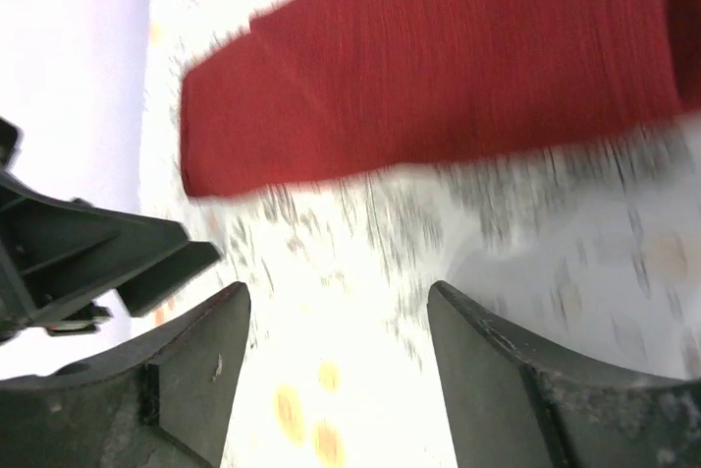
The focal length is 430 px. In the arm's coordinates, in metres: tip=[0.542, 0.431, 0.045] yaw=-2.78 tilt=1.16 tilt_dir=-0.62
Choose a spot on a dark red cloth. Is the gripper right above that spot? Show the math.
Dark red cloth: at (363, 84)
Where the gripper would land: (408, 281)
Error right in the picture ≈ -0.002 m
Error up in the picture ≈ 0.074 m
Picture right, in the arm's axes = (cos(yaw), sin(yaw)) = (cos(-2.78), sin(-2.78)) = (-0.935, -0.354)
Picture up, in the arm's axes = (-sin(yaw), cos(yaw)) = (0.354, -0.935)
Move = error right · picture right + error up · picture up = -0.002 · (-0.935, -0.354) + 0.074 · (0.354, -0.935) = (0.028, -0.068) m
Goal = tip + move = (0.542, 0.431) + (0.028, -0.068) = (0.570, 0.363) m
Distance to move = √(0.028² + (-0.068)²) = 0.074 m
Lined up (within 0.02 m)? 0.074 ≥ 0.02, so no
